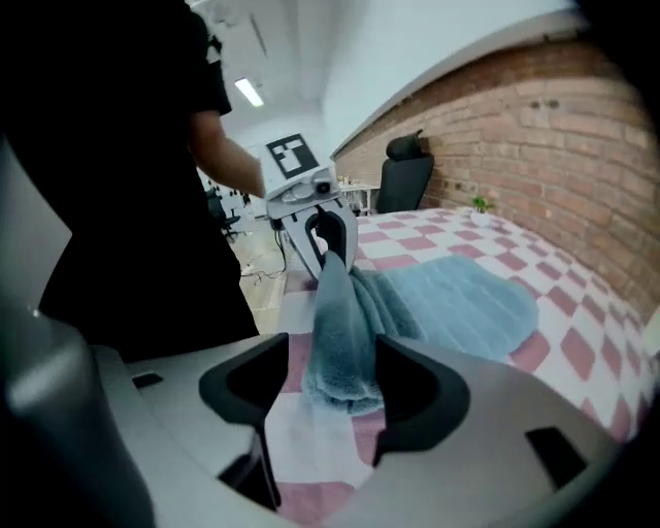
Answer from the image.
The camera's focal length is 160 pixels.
Looking through the camera, the towel @ column 454, row 300 is about 164mm away.
The Euclidean distance from the towel @ column 454, row 300 to the point at column 320, row 131 measures 4719mm.
From the lens, the point at column 402, row 134 is about 929mm away.
The z-distance from the camera to the point at column 398, row 227 is 423mm.
